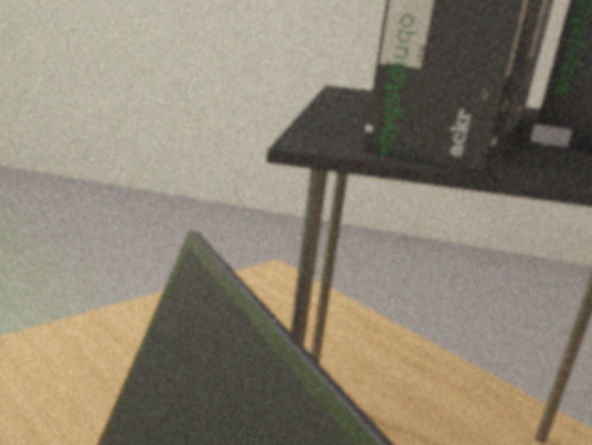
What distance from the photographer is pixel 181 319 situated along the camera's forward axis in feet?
1.228

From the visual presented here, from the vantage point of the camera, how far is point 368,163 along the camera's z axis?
12.70 inches

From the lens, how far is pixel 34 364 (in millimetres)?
577

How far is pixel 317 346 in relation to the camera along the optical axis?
0.570m

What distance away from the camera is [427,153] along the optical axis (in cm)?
32.7
